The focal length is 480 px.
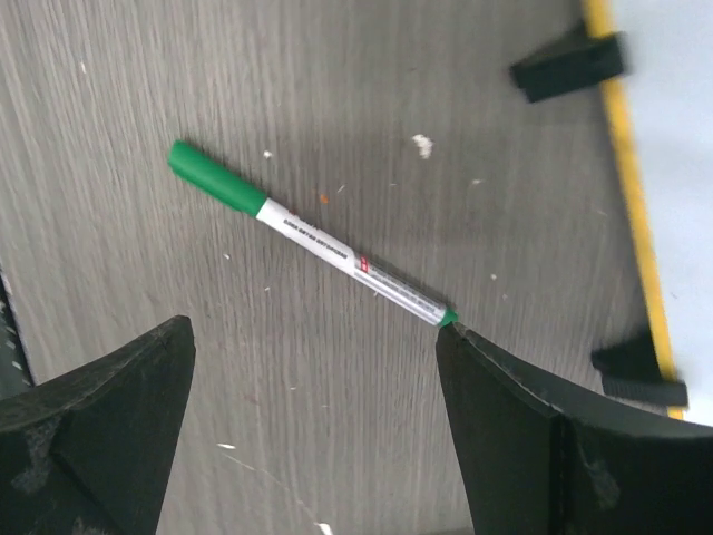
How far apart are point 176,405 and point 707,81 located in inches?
7.14

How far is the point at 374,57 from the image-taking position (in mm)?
184

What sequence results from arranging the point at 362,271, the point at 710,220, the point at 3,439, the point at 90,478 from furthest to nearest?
the point at 362,271, the point at 710,220, the point at 90,478, the point at 3,439

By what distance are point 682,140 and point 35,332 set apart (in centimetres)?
28.1

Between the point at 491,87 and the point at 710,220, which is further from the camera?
the point at 491,87

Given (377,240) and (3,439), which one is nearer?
(3,439)

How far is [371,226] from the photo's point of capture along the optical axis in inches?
8.27

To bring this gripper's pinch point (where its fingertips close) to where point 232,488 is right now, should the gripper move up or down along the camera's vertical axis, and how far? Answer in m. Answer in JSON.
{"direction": "down", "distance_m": 0.107}

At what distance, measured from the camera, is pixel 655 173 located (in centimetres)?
17.4

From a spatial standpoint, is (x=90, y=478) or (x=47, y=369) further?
(x=47, y=369)

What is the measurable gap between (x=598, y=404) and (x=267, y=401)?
7.37 inches

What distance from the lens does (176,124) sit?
0.191m

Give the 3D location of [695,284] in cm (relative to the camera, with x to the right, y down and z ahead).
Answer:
(12.5, 0.6, 18.5)

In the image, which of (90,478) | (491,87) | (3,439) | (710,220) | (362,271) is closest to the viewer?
(3,439)

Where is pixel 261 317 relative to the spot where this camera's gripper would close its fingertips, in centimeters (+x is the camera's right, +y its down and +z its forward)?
(-3.2, 0.4, 7.8)

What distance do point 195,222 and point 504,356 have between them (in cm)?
14.5

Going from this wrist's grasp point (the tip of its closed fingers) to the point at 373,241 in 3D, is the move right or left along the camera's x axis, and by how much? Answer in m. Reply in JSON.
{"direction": "right", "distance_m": 0.020}

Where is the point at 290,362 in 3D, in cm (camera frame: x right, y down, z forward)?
(-3.3, 4.7, 23.7)

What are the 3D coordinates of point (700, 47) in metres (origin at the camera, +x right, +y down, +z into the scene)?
(0.099, -0.064, 0.146)

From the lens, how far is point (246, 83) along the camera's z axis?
7.31 inches

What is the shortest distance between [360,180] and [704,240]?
12.5cm

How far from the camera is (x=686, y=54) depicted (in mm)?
149

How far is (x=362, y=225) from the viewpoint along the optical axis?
0.210 m

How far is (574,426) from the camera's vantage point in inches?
2.87

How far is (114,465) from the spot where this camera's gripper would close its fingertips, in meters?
0.070

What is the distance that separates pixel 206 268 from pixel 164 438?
0.107 m

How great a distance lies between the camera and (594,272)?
0.727 ft
